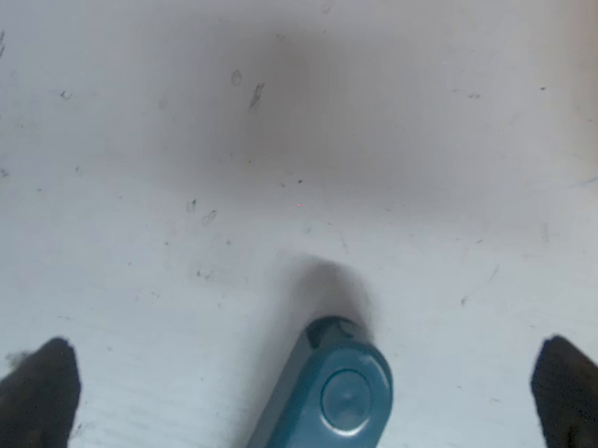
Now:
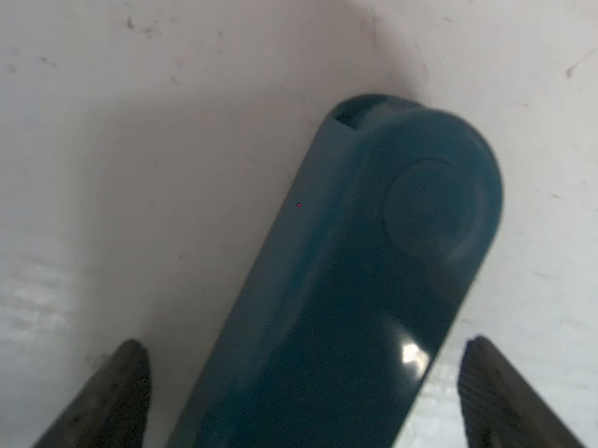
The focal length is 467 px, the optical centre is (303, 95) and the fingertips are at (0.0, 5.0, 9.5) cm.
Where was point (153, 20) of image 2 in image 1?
[211, 271]
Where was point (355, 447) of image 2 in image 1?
out of view
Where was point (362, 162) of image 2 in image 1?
[312, 369]
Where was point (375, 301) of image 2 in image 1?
out of view
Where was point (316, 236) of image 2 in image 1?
[286, 411]
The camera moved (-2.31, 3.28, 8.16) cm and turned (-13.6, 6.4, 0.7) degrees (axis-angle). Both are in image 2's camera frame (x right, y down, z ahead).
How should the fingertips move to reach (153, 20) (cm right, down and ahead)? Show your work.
Match in image 1: (211, 271)
Lens distortion: small, but non-square pixels can throw off triangulation
Estimated depth ≈ 9.1 cm
Right of the camera = (x - centre x) · depth / focal length = (153 - 303) · 9.1 / 467 = -2.9 cm
Down from the camera = (y - centre y) · depth / focal length = (20 - 95) · 9.1 / 467 = -1.5 cm
From the fingertips = (right, down, depth) - fingertips = (-2.9, -1.5, 9.1) - (0.0, 5.0, 9.5) = (-2.9, -6.5, -0.4) cm
Would the fingertips close on that exact spot? no
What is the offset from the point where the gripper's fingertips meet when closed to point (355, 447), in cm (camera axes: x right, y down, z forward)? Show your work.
Match in image 1: out of view, so can't triangulate
Estimated depth ≈ 7.9 cm
Right of the camera ≈ 0.9 cm
Down from the camera ≈ 5.6 cm
From the fingertips = (right, down, depth) - fingertips = (0.9, 5.6, 7.9) - (0.0, 5.0, 9.5) = (0.9, 0.6, -1.6) cm
Would the fingertips close on that exact spot? yes
